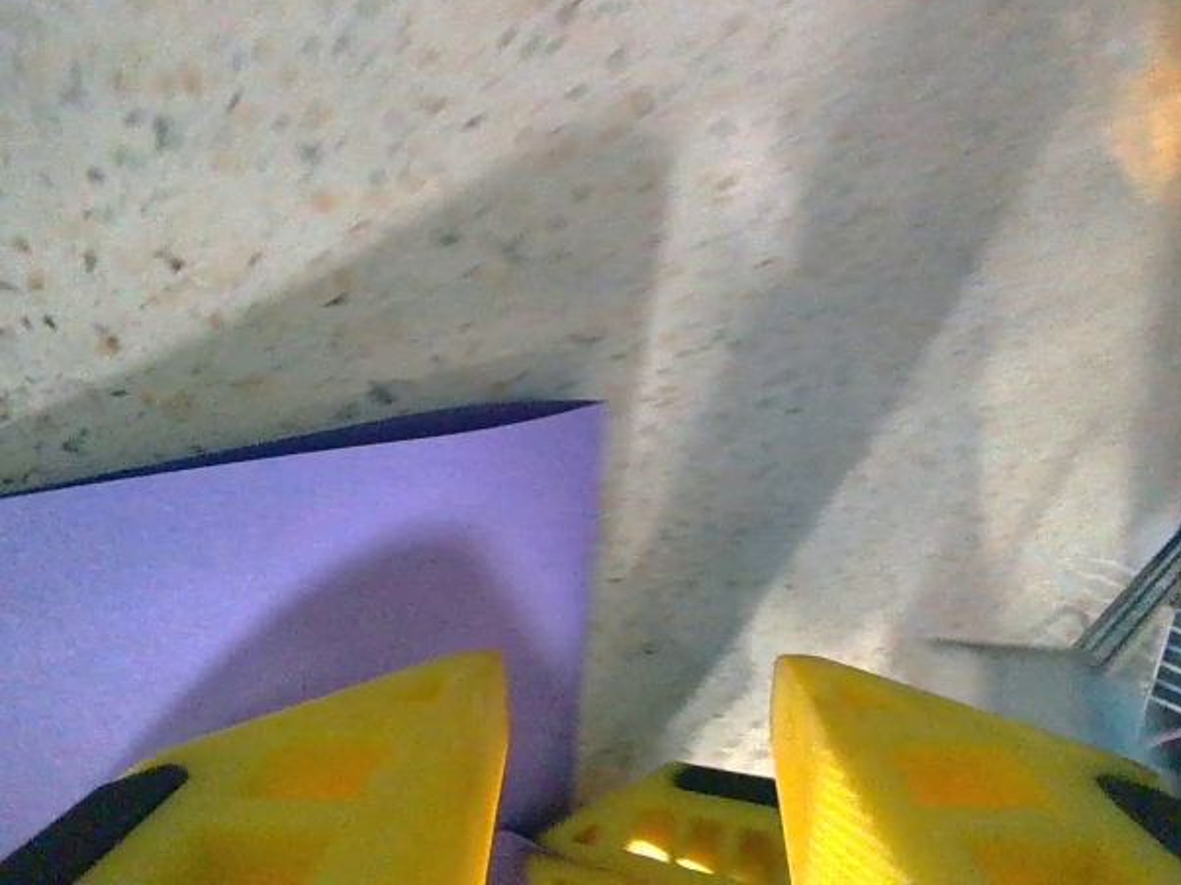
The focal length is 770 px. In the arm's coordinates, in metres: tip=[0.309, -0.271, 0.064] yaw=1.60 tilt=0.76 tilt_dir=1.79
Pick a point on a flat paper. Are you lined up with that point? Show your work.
Flat paper: at (294, 572)
Going straight down, the gripper lands at: (424, 535)
Error right in the image ≈ -0.022 m
Error up in the image ≈ 0.002 m
Image right, in the arm's axes = (cos(yaw), sin(yaw)) = (cos(1.60), sin(1.60)) = (-0.029, 1.000)
Image up, in the arm's axes = (-sin(yaw), cos(yaw)) = (-1.000, -0.029)
Move = error right * image right + error up * image up = -0.022 * (-0.029, 1.000) + 0.002 * (-1.000, -0.029) = (-0.001, -0.022) m
New position = tip + move = (0.309, -0.271) + (-0.001, -0.022) = (0.308, -0.293) m
Length of the move = sqrt((-0.001)^2 + (-0.022)^2) = 0.022 m
Lined up (within 0.02 m)? 0.022 >= 0.02, so no
